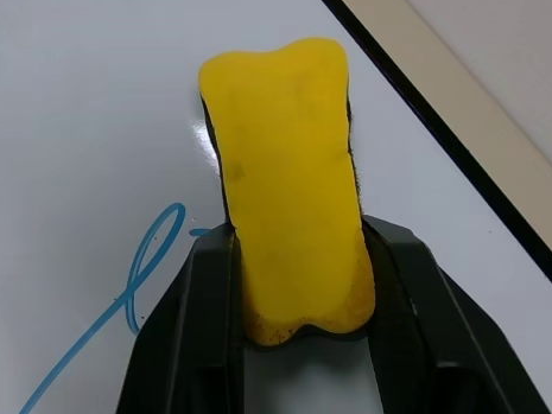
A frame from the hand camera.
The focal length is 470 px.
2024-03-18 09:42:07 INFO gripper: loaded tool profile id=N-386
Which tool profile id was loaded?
Profile id N-386

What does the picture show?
A black gripper is holding a yellow eraser over a white surface marked with a blue looping line.

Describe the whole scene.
A black gripper holds a yellow eraser with a dark underside over a glossy white surface. A looping blue line is drawn on the surface to the left. A black strip and a beige edge run diagonally across the upper right.

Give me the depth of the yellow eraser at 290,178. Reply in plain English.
Close to 9.5 cm.

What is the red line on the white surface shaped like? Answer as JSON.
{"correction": "the line is blue, not red", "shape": "a loop with a long tail"}

